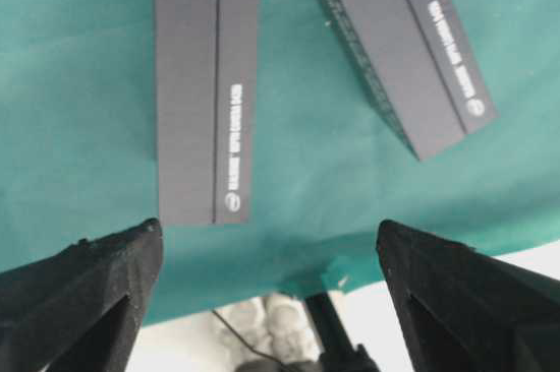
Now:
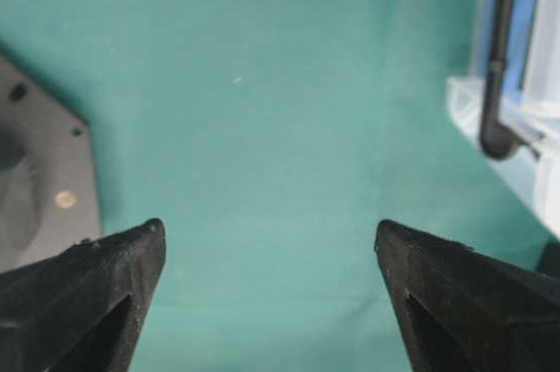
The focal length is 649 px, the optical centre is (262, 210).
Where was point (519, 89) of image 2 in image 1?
out of view
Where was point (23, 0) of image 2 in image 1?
out of view
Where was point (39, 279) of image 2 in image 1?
on the gripper
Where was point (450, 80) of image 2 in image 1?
out of view
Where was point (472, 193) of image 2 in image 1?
out of view
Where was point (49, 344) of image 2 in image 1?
on the gripper
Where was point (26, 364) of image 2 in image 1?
on the gripper
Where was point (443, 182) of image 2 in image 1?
out of view
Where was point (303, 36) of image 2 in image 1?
out of view
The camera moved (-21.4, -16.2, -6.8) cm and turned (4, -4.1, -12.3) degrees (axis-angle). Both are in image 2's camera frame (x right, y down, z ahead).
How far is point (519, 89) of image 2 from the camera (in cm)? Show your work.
In image 1: out of view, so can't triangulate
Depth ≈ 32.7 cm
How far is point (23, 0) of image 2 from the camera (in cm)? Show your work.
In image 1: out of view, so can't triangulate
Depth ≈ 38.0 cm
